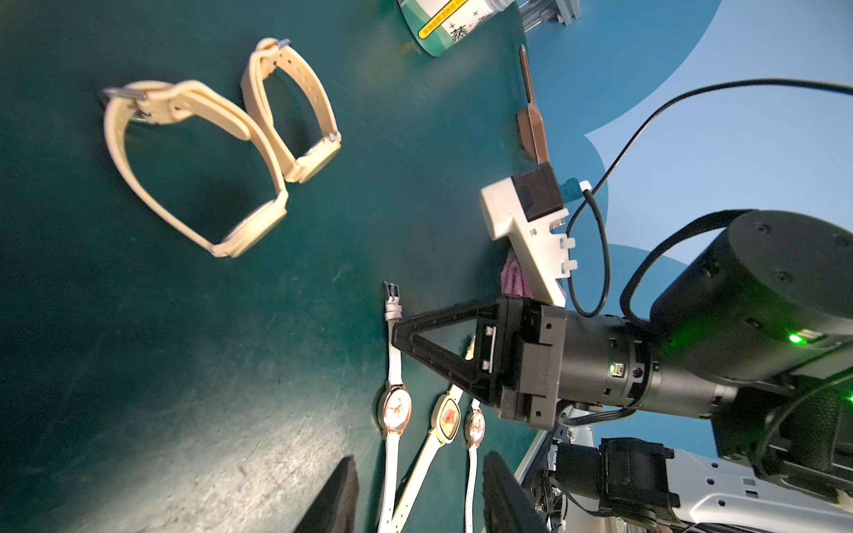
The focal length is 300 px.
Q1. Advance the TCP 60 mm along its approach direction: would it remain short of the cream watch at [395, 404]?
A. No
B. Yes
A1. B

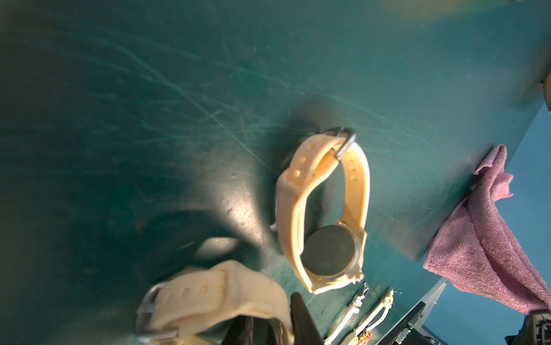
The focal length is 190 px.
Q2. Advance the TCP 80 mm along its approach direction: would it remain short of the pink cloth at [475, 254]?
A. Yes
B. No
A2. A

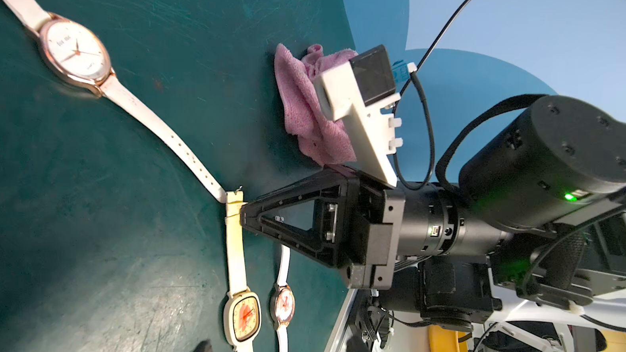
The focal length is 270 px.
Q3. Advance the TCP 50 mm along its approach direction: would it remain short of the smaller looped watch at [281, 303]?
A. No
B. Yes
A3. B

